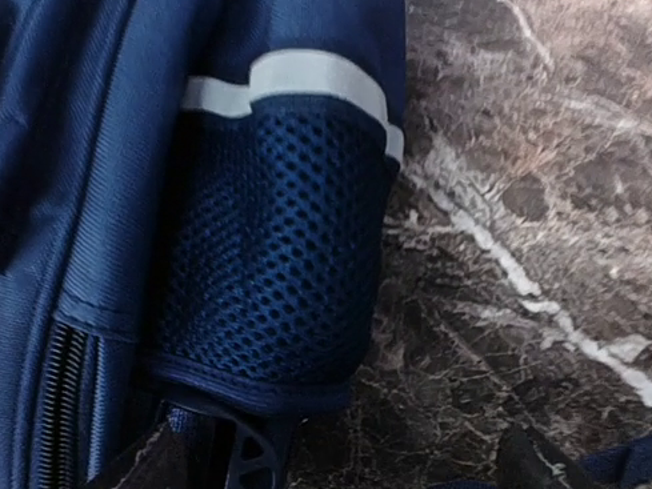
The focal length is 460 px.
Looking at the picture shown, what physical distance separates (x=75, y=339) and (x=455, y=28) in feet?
0.57

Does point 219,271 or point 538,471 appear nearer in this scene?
point 538,471

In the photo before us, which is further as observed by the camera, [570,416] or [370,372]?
[370,372]

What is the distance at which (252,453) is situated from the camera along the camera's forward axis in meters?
0.10

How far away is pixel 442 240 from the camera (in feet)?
0.48

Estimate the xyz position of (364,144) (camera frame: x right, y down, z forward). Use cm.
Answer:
(0.8, -2.2, 9.7)

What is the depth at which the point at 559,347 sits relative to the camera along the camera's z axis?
125mm

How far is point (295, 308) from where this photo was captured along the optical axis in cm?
9.2

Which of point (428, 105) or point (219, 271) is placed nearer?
point (219, 271)

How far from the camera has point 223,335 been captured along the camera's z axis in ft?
0.31

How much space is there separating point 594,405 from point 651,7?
0.16m

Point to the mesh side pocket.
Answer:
(279, 260)

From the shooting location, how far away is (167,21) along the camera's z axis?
3.92 inches

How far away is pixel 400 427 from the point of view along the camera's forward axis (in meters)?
0.14

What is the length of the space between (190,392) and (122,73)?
0.07 metres

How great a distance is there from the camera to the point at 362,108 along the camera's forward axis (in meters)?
0.10

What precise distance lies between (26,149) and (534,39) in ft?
0.58

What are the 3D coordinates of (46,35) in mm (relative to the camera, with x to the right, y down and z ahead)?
(-70, -51, 91)
